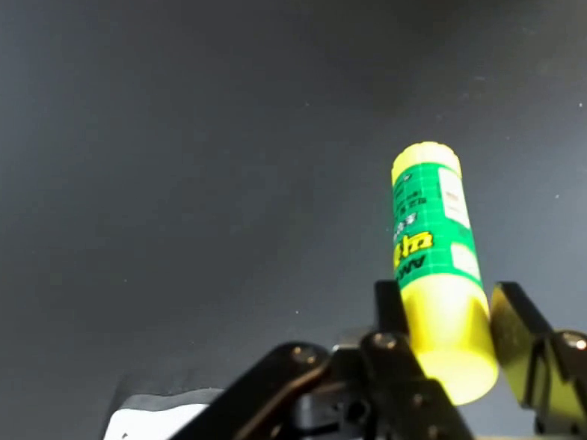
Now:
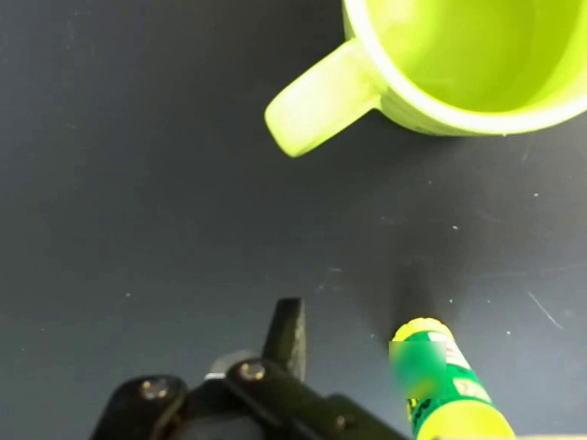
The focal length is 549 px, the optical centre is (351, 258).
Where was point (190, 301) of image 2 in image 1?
[355, 109]
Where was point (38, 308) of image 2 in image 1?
[236, 118]
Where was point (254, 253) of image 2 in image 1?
[409, 65]
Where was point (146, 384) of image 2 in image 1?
on the gripper
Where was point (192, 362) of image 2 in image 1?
[355, 162]
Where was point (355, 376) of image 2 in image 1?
[490, 173]
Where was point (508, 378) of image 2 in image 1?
out of view
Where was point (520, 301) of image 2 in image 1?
out of view
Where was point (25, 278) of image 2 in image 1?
[225, 92]
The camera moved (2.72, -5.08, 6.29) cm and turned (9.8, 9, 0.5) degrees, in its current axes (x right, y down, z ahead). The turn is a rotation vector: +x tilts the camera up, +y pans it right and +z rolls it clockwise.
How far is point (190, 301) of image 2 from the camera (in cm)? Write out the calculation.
Same point in image 1: (355, 109)
Lens distortion: small
Corrected for the turn = (355, 109) rotated by (-9.8, -9, -0.5) degrees = (268, 206)
Shift in y = 206 - 301 = -95 px
Pixels from centre = 206 - 258 = -52 px
Depth = (focal length * move down - pixels from centre * move ahead) / shift = (549 * (-5.08) - (-52) * 6.29) / (-95) = (-2788.92 - (-327.08)) / (-95) = -2461.84 / (-95) = 25.9 cm
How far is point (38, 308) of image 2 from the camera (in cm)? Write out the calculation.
Same point in image 1: (236, 118)
Lens distortion: small
Corrected for the turn = (236, 118) rotated by (-9.8, -9, -0.5) degrees = (146, 212)
Shift in x = 146 - 38 = 108 px
Pixels from centre = 146 - 351 = -205 px
Depth = (focal length * move right - pixels from centre * move ahead) / shift = (549 * 2.72 - (-205) * 6.29) / 108 = (1493.28 - (-1289.45)) / 108 = 2782.73 / 108 = 25.8 cm
